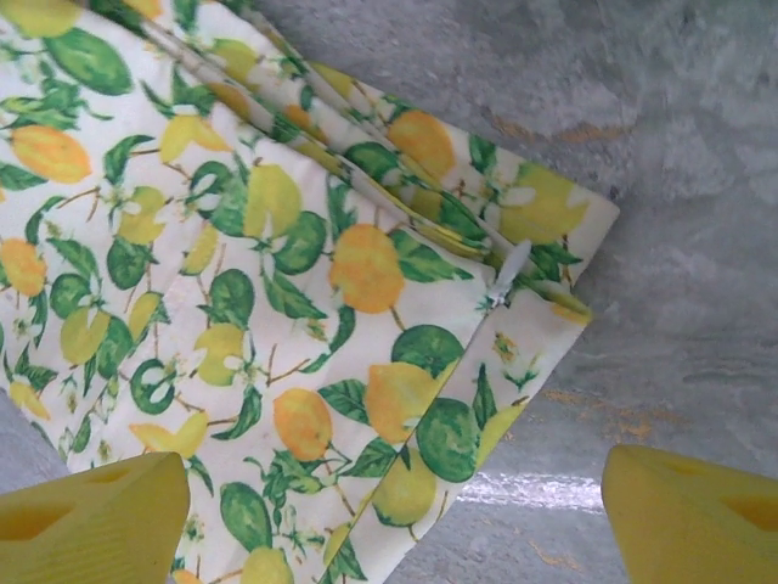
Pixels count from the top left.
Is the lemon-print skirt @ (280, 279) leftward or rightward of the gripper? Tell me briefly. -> To grasp the lemon-print skirt @ (280, 279), the jaws have to slide left.
